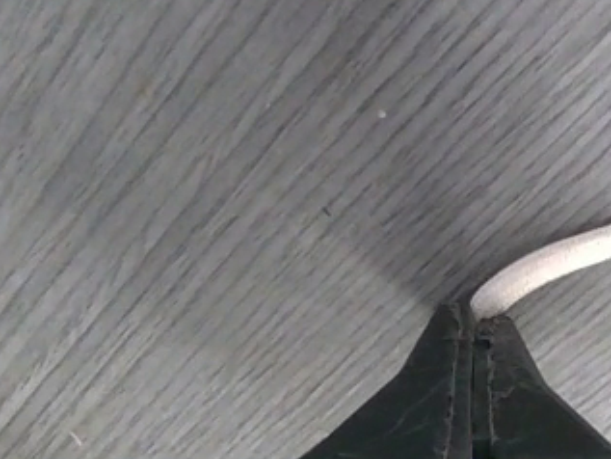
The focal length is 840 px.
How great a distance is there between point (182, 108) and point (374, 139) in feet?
0.10

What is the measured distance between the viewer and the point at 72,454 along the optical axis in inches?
7.39

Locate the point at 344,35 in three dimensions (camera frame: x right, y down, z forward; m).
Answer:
(0.006, -0.030, 0.129)

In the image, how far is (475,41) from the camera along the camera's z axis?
0.12m

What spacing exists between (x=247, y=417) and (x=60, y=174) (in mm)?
58

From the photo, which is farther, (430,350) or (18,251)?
(18,251)

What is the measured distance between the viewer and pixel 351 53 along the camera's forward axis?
0.13 metres

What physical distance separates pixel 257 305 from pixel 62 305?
3.7 centimetres

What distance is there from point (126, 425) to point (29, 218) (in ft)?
0.16

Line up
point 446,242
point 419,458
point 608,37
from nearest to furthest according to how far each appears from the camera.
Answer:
point 419,458
point 608,37
point 446,242

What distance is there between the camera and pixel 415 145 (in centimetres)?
13.5

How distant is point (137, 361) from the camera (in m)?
0.17

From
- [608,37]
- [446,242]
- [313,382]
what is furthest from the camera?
[313,382]

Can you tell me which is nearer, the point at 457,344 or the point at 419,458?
the point at 419,458

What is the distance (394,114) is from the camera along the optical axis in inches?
5.25

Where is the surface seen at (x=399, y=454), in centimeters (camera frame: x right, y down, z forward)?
(1.0, 2.3, 8.3)

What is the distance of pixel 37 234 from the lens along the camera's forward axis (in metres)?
0.16

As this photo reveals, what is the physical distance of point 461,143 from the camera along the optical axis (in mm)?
133

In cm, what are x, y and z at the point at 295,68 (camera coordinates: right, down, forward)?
(-0.1, -2.5, 13.4)

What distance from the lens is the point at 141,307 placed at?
16.4cm

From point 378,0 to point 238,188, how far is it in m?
0.04

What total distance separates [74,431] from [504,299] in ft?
0.31
